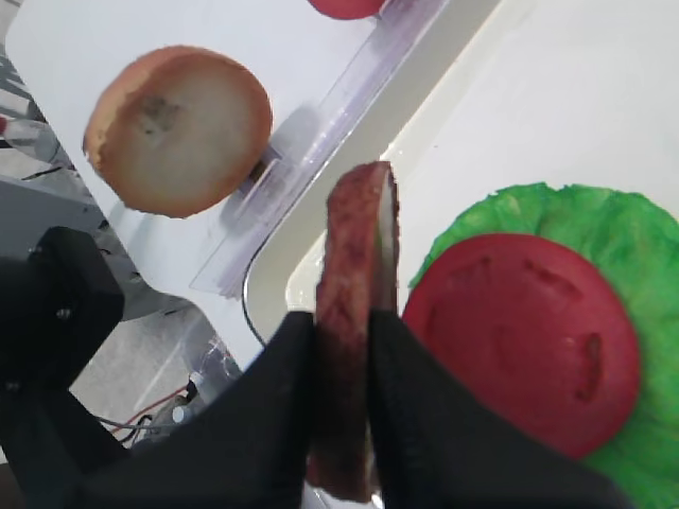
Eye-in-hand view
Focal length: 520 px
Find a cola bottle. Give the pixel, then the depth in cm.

I don't see the cola bottle anywhere in the frame.

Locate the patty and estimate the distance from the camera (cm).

[355, 266], 11 cm

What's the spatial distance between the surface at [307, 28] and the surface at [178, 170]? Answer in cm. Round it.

Approx. 12 cm

